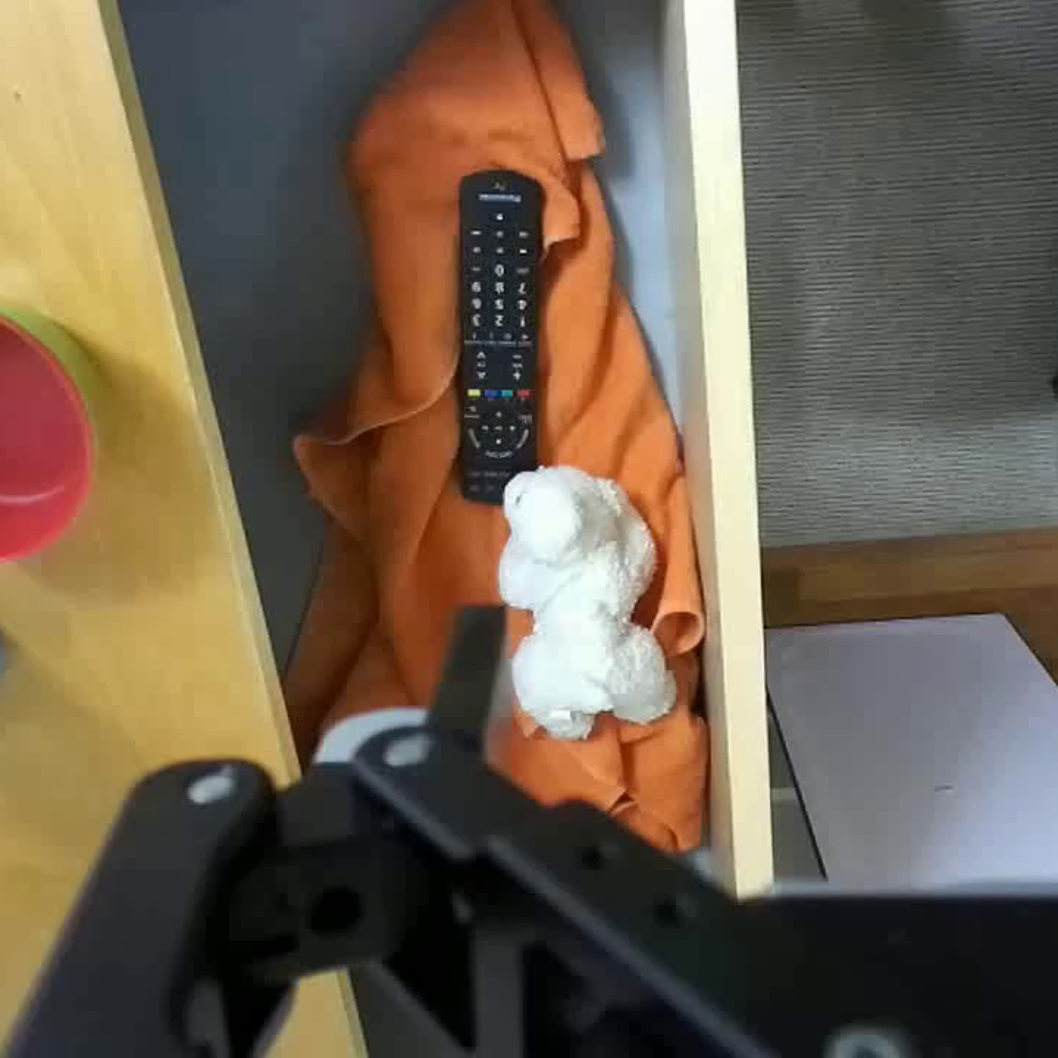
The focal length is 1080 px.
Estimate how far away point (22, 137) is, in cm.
46.7
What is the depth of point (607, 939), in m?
0.08
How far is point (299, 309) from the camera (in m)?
0.71
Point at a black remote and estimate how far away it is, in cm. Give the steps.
Pixel: (500, 196)
Endpoints: (496, 503), (500, 171)
Apparent span = √((500 − 496)² + (503 − 171)²) = 332 px
Real span ≈ 21.1 cm
Distance from the camera = focal length × real span ÷ apparent span = 1080 × 21.1 ÷ 332 = 68.6 cm
